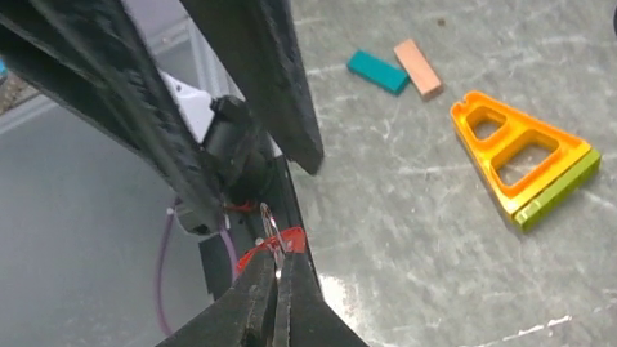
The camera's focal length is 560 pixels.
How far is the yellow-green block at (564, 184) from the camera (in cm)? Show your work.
True span ≈ 9.7 cm
Edge pixels: (518, 224), (599, 155)
Span in the image = √((599 − 518)² + (224 − 155)²) = 106 px
Depth = focal length × true span / span in the image = 560 × 9.7 / 106 = 51.2 cm
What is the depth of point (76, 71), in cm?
14.5
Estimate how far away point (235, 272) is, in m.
0.63
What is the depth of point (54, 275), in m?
0.73
